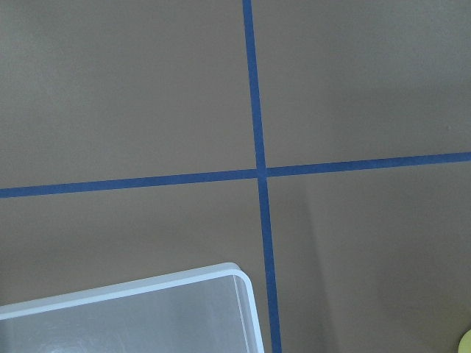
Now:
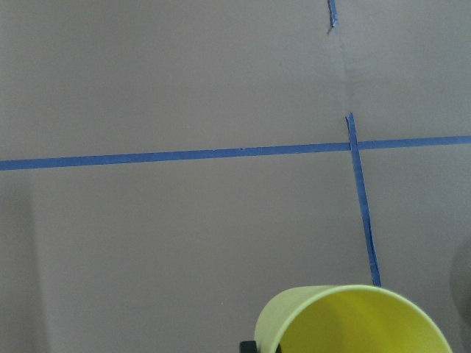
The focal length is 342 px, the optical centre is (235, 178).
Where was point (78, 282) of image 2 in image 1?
[358, 281]
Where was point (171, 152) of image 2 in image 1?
[435, 155]
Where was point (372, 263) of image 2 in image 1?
out of view
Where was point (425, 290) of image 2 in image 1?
out of view
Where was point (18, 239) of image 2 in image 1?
[301, 240]
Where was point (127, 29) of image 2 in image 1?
[382, 26]
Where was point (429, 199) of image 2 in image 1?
out of view
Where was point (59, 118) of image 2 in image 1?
[326, 123]
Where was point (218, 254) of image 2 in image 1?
out of view
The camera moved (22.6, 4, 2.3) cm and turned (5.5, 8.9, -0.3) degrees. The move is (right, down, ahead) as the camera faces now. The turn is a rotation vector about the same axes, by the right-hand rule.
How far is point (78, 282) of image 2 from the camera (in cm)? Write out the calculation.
Same point in image 1: (358, 281)
Lens distortion: small
Corrected for the turn = (358, 281) rotated by (-5.5, -8.9, 0.3) degrees = (303, 313)
Disparity in x = 303 - 78 = 225 px
Pixels from centre = 303 - 235 = 68 px
Depth = (focal length * move right - pixels from centre * move ahead) / disparity = (342 * 22.6 - 68 * 2.3) / 225 = (7729.2 - 156.4) / 225 = 7572.8 / 225 = 33.7 cm
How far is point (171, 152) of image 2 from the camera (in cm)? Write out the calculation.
Same point in image 1: (435, 155)
Lens distortion: small
Corrected for the turn = (435, 155) rotated by (-5.5, -8.9, 0.3) degrees = (369, 189)
Disparity in x = 369 - 171 = 198 px
Pixels from centre = 369 - 235 = 134 px
Depth = (focal length * move right - pixels from centre * move ahead) / disparity = (342 * 22.6 - 134 * 2.3) / 198 = (7729.2 - 308.2) / 198 = 7421 / 198 = 37.5 cm
